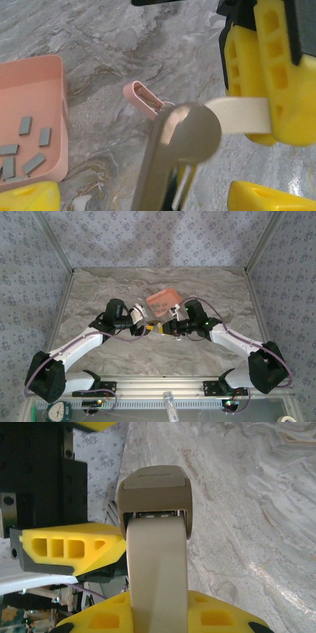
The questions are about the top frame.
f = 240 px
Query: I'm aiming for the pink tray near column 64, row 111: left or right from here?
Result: left
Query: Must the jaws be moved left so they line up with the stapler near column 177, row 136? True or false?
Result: false
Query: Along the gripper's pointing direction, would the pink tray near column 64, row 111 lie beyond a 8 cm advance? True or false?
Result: true
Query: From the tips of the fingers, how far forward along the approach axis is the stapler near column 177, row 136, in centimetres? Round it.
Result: 1 cm
